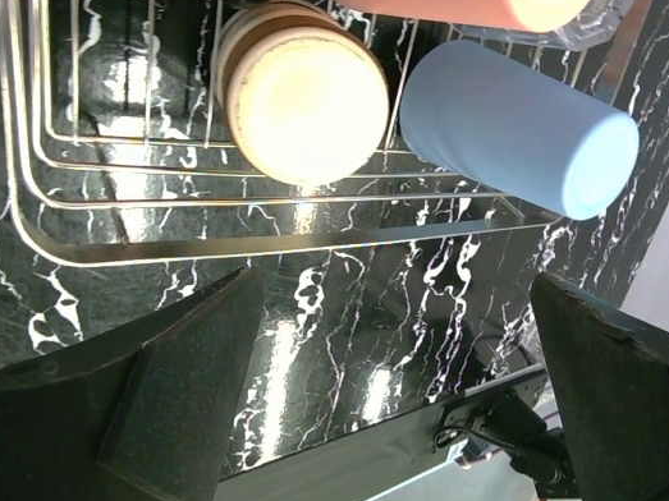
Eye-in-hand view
From the camera's view, which way should the gripper move to get away from the blue cup: right or left? left
Suppose the image were accidentally flipped top-to-bottom. On which side of centre would the blue cup then be, left or right? right
